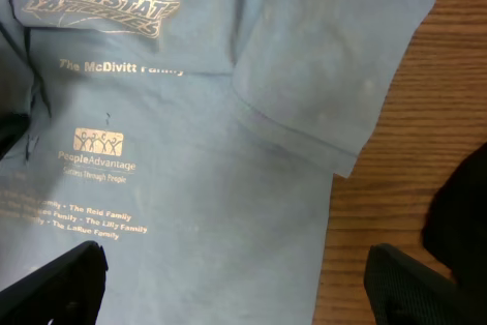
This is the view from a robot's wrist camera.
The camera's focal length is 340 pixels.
How far left/right must the TCP travel to sit in line with the fabric at [211, 59]? Measure in cm.
left by 1.7

How much does the wrist need to advance for the fingertips to be even with the fabric at [211, 59]? Measure in cm.
15.9

To point my fingers straight at the fabric at [211, 59], up or down in my image?
up

